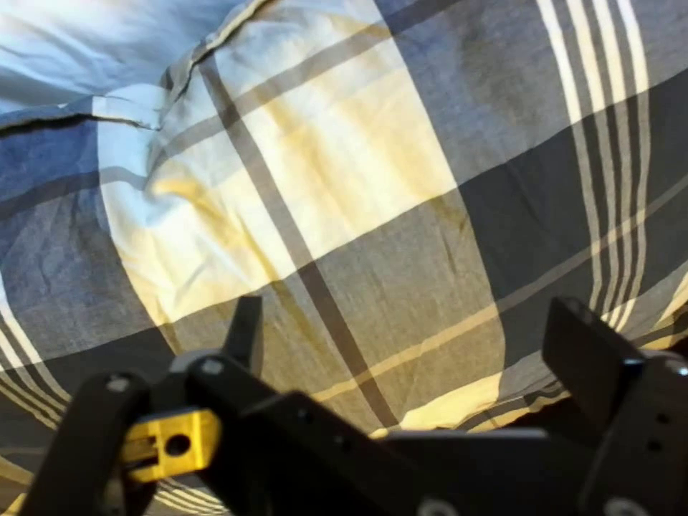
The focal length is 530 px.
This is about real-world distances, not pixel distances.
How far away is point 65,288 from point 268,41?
14.4 centimetres

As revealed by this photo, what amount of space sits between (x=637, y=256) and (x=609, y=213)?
5.1 centimetres

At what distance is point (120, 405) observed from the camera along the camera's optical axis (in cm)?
9.7

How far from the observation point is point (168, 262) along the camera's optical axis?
0.230 metres

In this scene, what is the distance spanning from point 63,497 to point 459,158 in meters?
0.206

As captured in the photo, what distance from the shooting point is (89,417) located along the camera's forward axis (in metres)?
0.094

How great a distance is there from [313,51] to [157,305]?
0.132 metres

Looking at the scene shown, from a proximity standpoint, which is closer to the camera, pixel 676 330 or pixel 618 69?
pixel 618 69

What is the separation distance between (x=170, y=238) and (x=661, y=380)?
0.609 feet

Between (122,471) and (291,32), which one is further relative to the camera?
(291,32)

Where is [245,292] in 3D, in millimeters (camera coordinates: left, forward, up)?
(45, 238, -16)

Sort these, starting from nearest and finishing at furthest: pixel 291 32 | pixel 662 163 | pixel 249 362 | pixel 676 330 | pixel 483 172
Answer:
pixel 249 362
pixel 291 32
pixel 483 172
pixel 662 163
pixel 676 330

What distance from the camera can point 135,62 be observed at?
289 mm

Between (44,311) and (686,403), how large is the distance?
241 millimetres

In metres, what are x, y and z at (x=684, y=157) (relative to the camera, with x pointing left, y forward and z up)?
(-0.176, 0.289, 0.052)

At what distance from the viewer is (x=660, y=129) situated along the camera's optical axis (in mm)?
266

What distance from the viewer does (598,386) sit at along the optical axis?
0.137 metres

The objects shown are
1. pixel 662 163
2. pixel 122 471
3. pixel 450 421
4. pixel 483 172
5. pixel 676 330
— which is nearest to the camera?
pixel 122 471

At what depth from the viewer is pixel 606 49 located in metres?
0.238

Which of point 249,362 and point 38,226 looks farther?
point 38,226

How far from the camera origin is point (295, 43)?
0.224 metres

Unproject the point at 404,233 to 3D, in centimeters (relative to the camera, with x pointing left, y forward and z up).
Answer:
(-2.8, 24.6, 1.1)

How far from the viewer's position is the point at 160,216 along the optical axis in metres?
0.228
